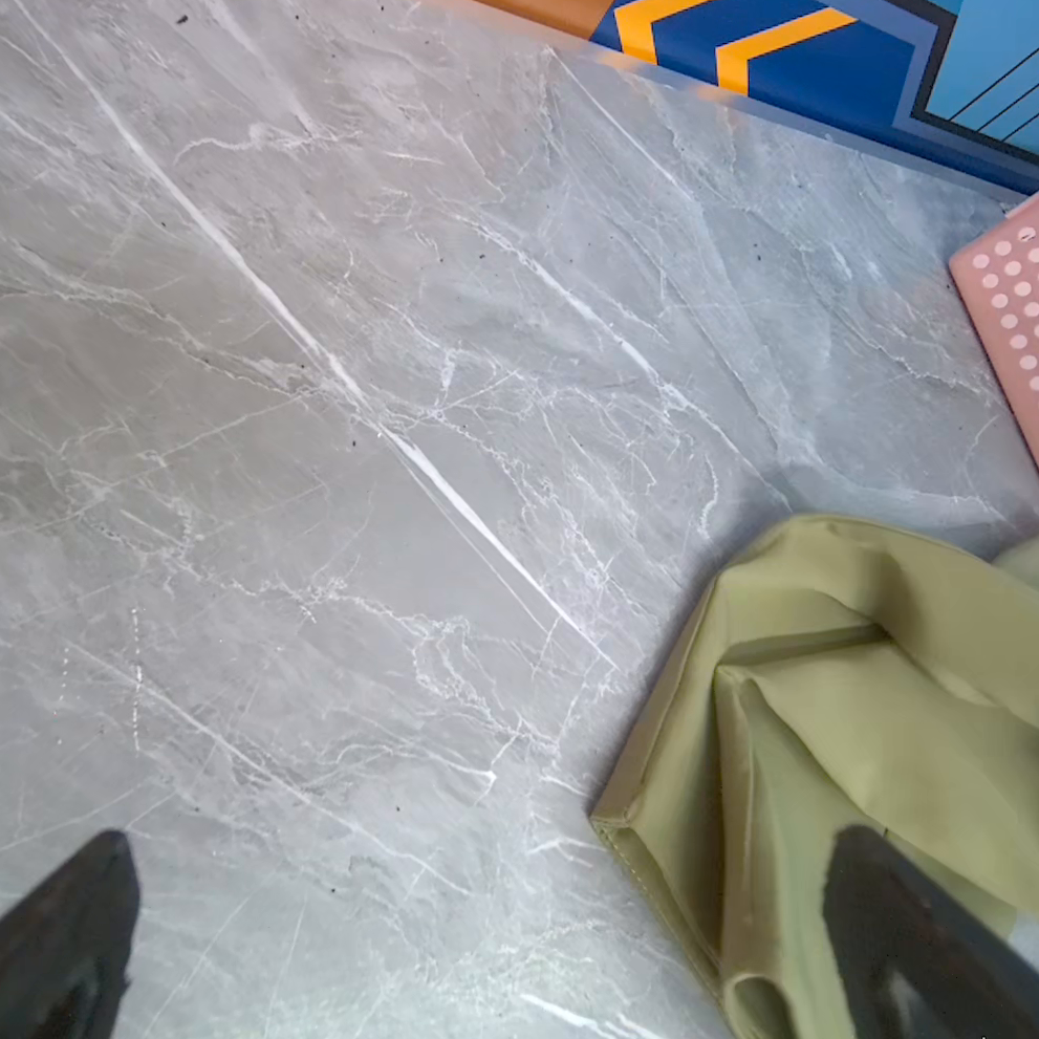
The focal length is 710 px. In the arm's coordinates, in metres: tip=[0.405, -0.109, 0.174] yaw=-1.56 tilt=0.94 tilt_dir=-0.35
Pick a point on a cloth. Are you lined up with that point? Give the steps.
Cloth: pixel (1019, 712)
Where the gripper would land if lowered vertically: (281, 816)
Offset right in the picture ≈ 0.308 m
Offset up in the picture ≈ 0.034 m
Picture right, in the arm's axes = (cos(yaw), sin(yaw)) = (cos(-1.56), sin(-1.56)) = (0.011, -1.000)
Picture up, in the arm's axes = (-sin(yaw), cos(yaw)) = (1.000, 0.011)
Move = offset right × picture right + offset up × picture up = 0.308 × (0.011, -1.000) + 0.034 × (1.000, 0.011) = (0.037, -0.308) m
Target = tip + move = (0.405, -0.109) + (0.037, -0.308) = (0.442, -0.417) m
Distance to move = √(0.037² + (-0.308)²) = 0.310 m
Lined up (within 0.02 m)? 0.310 ≥ 0.02, so no
